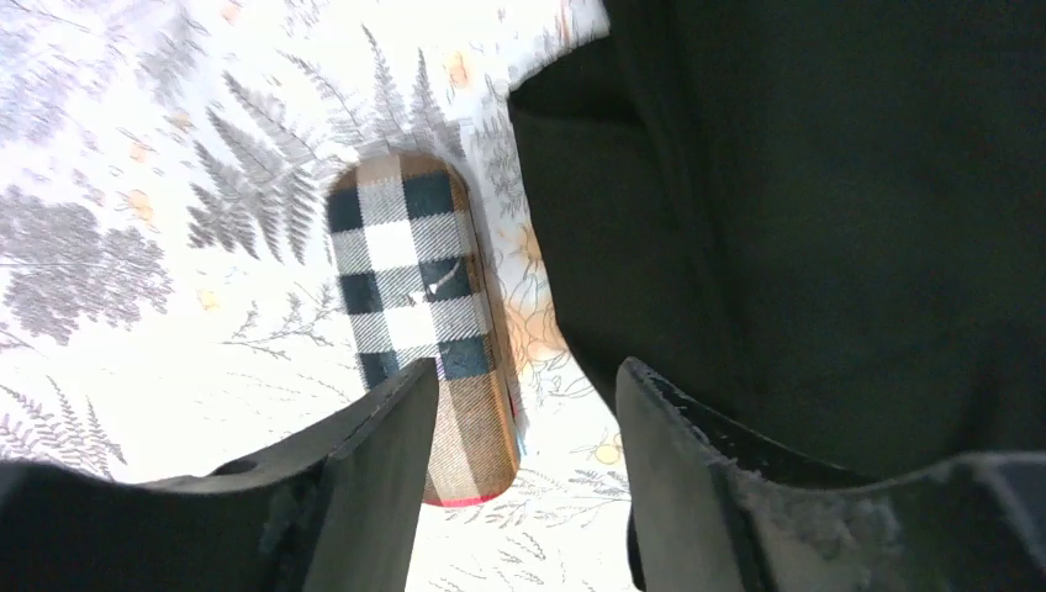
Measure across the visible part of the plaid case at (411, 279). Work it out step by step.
Actual span ≈ 15.3 cm
Opposite edges: (387, 155), (457, 505)
Span in the image = √((457 - 387)² + (505 - 155)²) = 357 px
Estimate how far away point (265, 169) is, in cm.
25.2
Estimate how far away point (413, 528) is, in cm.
12.7
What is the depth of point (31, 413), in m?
0.329
